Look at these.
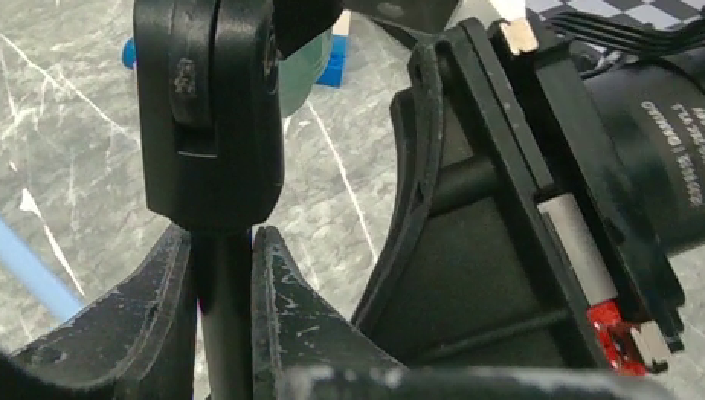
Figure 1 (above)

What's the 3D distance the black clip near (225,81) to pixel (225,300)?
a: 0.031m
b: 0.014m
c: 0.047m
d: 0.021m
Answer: c: 0.047m
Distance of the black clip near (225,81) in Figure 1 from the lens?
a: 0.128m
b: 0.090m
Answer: b: 0.090m
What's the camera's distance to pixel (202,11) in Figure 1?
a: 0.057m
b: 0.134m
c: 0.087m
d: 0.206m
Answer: c: 0.087m
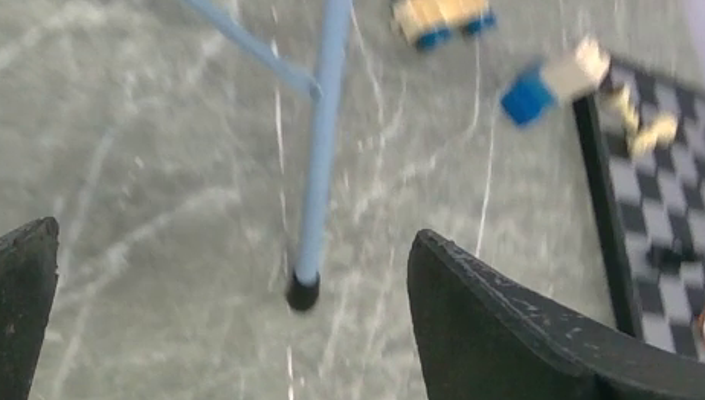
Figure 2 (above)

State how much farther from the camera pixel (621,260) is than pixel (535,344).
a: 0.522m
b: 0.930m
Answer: a: 0.522m
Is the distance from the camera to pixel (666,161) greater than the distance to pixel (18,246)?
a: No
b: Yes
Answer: b: Yes
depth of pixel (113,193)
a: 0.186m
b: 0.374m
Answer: b: 0.374m
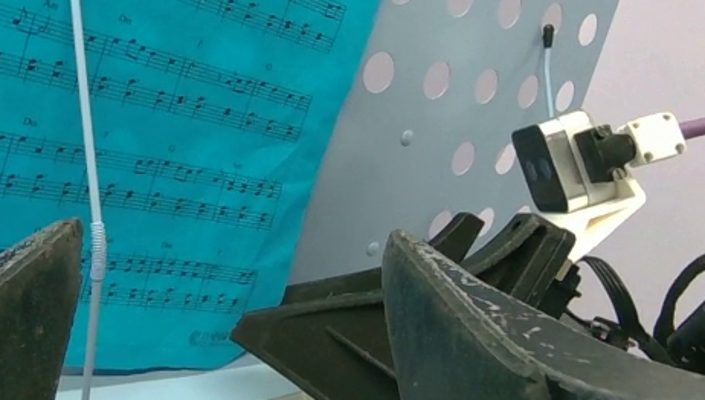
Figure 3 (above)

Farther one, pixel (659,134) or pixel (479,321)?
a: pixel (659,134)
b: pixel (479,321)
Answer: a: pixel (659,134)
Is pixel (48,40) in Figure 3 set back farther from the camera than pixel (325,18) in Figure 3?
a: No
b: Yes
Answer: a: No
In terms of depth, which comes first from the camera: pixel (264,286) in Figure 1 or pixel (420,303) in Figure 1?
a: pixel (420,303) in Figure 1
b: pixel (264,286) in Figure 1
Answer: b: pixel (264,286) in Figure 1
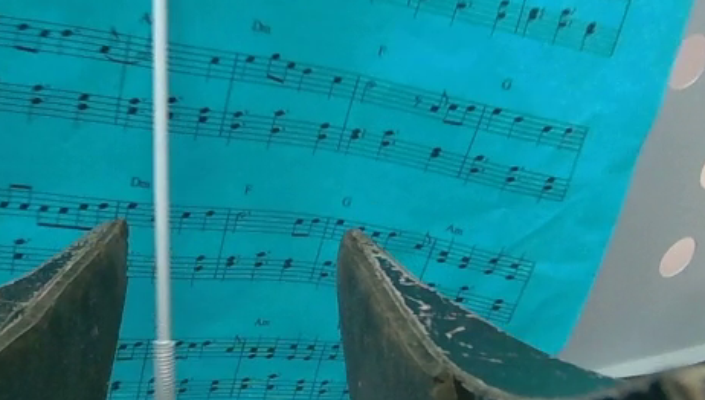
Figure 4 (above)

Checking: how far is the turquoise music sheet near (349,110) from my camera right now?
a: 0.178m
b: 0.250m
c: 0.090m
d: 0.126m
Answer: a: 0.178m
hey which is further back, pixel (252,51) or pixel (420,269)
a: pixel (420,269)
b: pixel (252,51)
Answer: a: pixel (420,269)
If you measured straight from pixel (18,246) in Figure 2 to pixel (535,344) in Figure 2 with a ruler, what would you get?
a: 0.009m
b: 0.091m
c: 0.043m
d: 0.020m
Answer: b: 0.091m
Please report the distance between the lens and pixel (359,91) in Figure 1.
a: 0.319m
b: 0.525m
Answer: b: 0.525m
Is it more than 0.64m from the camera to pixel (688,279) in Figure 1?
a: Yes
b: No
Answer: b: No
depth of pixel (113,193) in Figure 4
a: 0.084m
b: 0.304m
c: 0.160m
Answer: c: 0.160m
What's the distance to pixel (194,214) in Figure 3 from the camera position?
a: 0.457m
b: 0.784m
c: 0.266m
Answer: c: 0.266m
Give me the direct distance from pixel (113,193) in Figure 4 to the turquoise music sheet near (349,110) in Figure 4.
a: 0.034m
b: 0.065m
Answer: b: 0.065m
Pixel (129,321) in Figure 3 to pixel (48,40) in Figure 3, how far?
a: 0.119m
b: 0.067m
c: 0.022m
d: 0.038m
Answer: a: 0.119m
